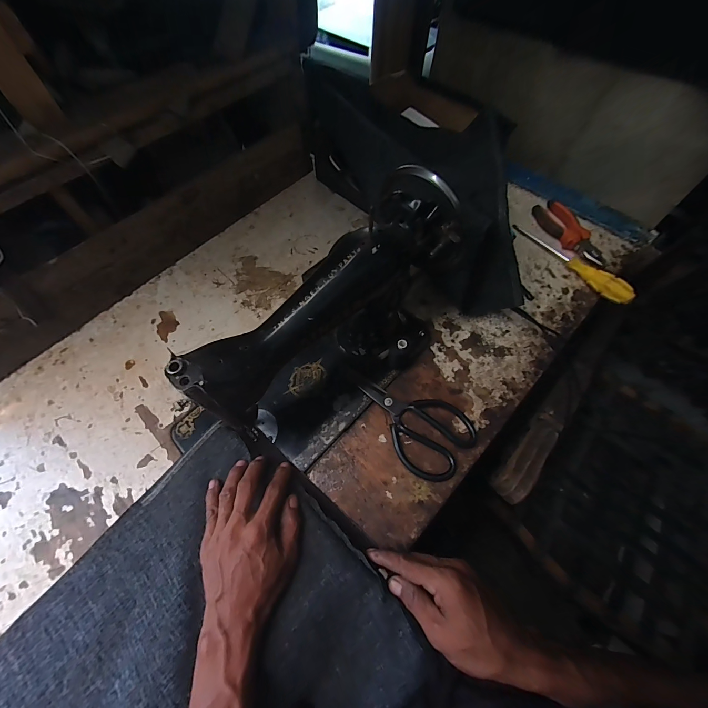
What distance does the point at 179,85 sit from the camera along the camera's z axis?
0.528 meters

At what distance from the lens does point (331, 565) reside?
1.117 feet

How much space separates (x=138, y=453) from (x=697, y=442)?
1.211m

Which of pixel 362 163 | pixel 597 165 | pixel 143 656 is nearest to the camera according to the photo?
pixel 143 656

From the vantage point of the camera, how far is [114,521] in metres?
0.387

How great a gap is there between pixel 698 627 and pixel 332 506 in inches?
31.22

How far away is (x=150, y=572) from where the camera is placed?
0.359 meters

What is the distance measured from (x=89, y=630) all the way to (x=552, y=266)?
78.5 cm

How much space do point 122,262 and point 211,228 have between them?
0.193 metres

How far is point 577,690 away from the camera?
0.265 metres

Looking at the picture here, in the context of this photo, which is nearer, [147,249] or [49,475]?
[49,475]

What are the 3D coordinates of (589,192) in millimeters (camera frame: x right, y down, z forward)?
(494, -337, 662)

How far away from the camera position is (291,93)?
65.4 cm

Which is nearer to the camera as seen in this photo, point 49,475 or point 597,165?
point 49,475

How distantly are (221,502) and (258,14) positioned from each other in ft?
2.537

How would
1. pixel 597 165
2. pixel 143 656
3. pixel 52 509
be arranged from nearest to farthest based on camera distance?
1. pixel 143 656
2. pixel 52 509
3. pixel 597 165

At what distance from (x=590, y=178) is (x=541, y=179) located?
0.092m

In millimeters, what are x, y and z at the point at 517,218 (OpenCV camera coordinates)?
(307, -255, 594)

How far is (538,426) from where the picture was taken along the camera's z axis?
51.8 cm

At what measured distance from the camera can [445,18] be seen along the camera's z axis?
0.660 metres

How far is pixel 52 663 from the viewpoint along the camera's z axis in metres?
0.327

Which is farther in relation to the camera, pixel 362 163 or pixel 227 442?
pixel 362 163

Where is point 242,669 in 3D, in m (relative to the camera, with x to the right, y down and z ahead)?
(-0.100, 0.283, 0.284)
